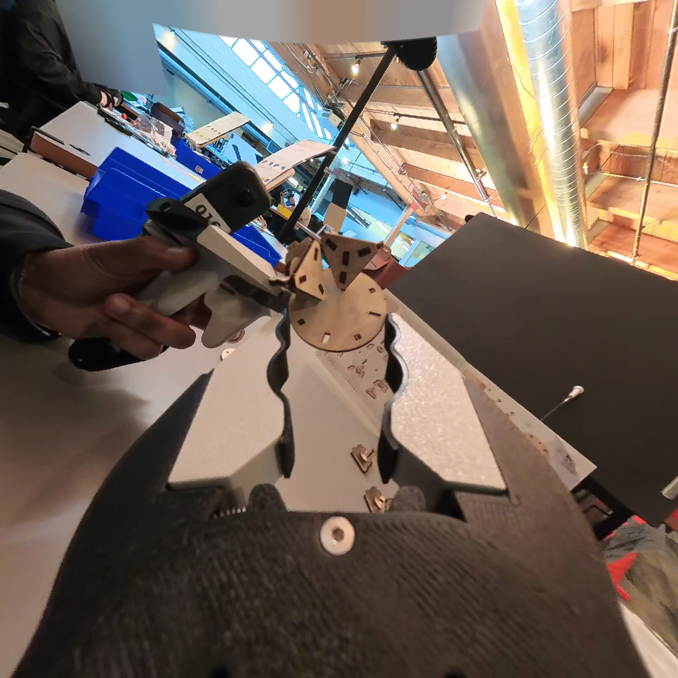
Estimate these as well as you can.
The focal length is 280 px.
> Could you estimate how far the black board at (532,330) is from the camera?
Approx. 16.9 inches
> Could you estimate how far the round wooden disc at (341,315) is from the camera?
Approx. 5.9 inches
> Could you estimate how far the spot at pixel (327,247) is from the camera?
Approx. 5.7 inches
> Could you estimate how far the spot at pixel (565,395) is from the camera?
Approx. 14.8 inches
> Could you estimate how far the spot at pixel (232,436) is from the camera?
Approx. 2.8 inches
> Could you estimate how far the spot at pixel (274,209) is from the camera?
Approx. 151.4 inches
